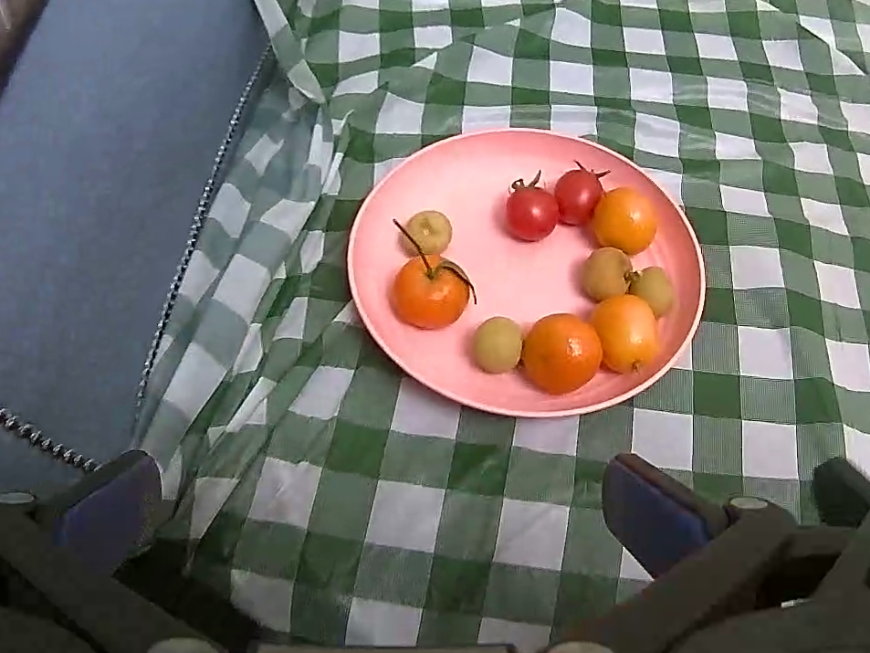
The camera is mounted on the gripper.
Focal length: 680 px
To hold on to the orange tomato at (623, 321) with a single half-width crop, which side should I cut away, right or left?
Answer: Left.
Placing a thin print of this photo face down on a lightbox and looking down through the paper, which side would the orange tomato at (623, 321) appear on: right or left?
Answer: Left.
